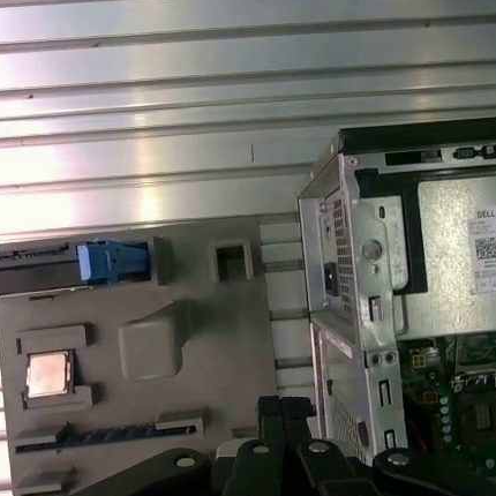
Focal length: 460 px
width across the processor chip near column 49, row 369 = 3.4 cm
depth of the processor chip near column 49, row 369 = 35.5 cm
